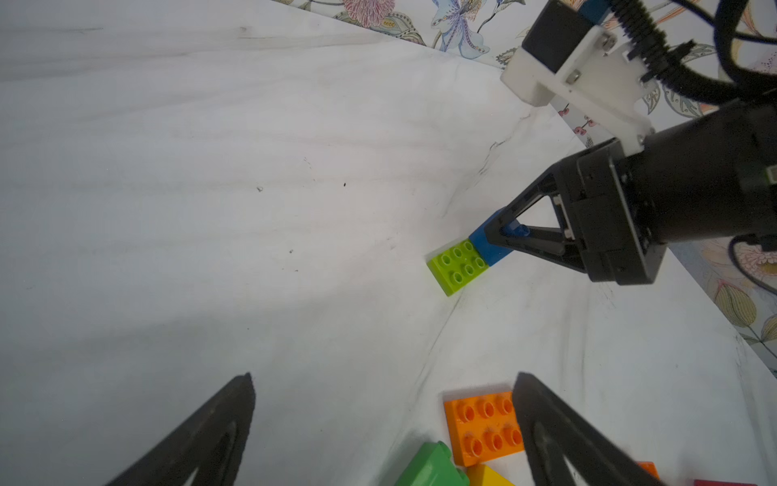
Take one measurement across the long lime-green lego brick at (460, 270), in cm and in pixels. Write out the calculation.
Actual span ~ 3.0 cm
Endpoints: (446, 250), (468, 282)
Span in the image = sqrt((468 - 446)**2 + (282 - 250)**2) = 39 px
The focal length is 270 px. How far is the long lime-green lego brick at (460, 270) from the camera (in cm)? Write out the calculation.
Depth = focal length * actual span / span in the image = 270 * 3.0 / 39 = 20.8 cm
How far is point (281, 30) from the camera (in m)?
0.316
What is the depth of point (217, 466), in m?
0.080
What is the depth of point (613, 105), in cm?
15.2
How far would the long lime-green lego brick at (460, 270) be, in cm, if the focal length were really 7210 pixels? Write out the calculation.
Depth = focal length * actual span / span in the image = 7210 * 3.0 / 39 = 554.6 cm
